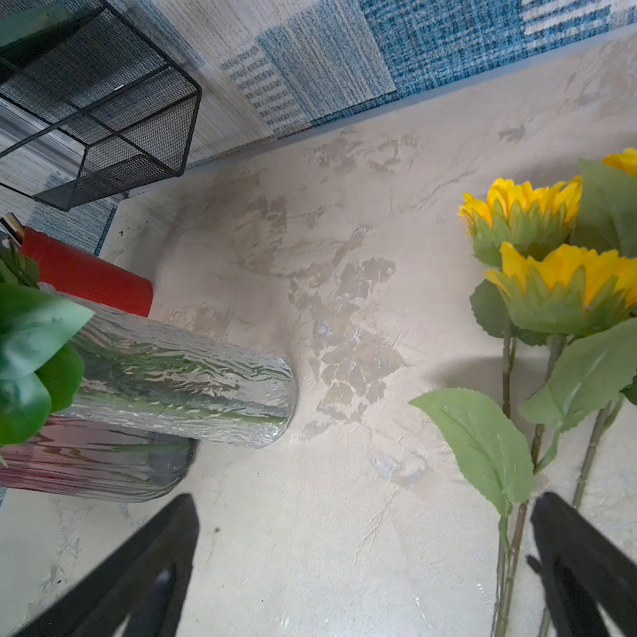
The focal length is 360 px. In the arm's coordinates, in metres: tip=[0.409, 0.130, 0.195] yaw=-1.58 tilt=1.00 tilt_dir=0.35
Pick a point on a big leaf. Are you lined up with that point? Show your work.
Big leaf: pixel (485, 441)
Going straight down, the gripper lands at: (493, 507)
Offset right in the picture ≈ 0.006 m (measured parallel to the ground, though from here the point appears left of the landing spot)
Offset up in the picture ≈ 0.035 m
Picture right, in the arm's axes = (cos(yaw), sin(yaw)) = (cos(-1.58), sin(-1.58)) = (-0.009, -1.000)
Picture up, in the arm's axes = (-sin(yaw), cos(yaw)) = (1.000, -0.009)
Move = offset right × picture right + offset up × picture up = 0.006 × (-0.009, -1.000) + 0.035 × (1.000, -0.009) = (0.035, -0.006) m
Target = tip + move = (0.409, 0.130) + (0.035, -0.006) = (0.444, 0.124) m
Distance to move = √(0.035² + (-0.006)²) = 0.036 m
Lined up (within 0.02 m)? 0.036 ≥ 0.02, so no
